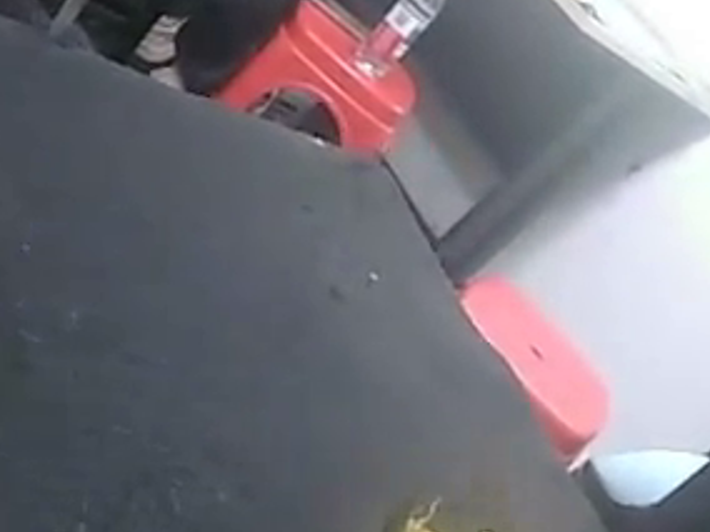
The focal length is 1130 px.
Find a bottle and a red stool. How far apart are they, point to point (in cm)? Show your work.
Bottle: pixel (421, 1), depth ≈ 133.9 cm
Red stool: pixel (316, 43), depth ≈ 130.6 cm
Gap across the image ≈ 13.9 cm
Depth gap = 133.9 - 130.6 = 3.3 cm
Total distance = √(gap across the image² + depth gap²) = √(13.9² + 3.3²) = 14.3 cm
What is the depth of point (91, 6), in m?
1.390
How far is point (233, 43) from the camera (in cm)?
131.5
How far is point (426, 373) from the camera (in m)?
0.440
